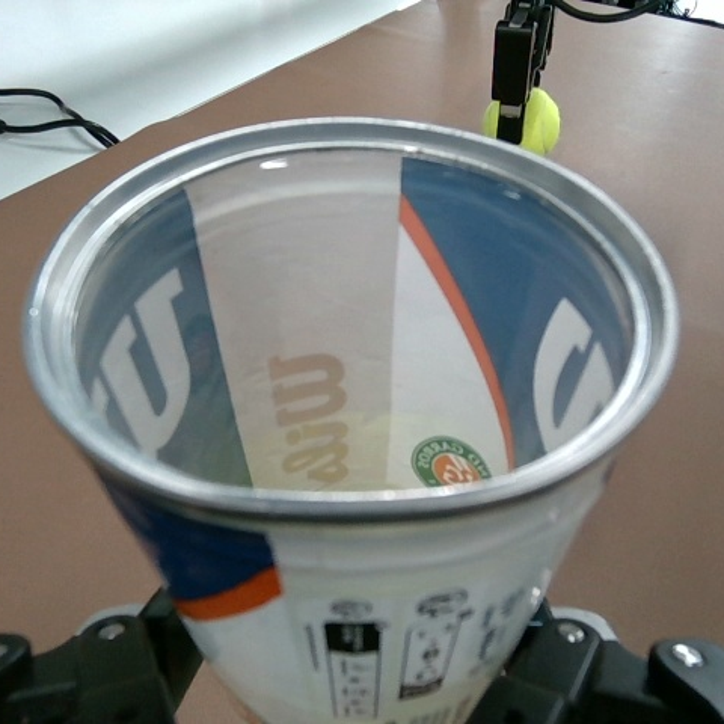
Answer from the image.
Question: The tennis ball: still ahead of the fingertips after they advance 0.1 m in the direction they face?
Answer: Yes.

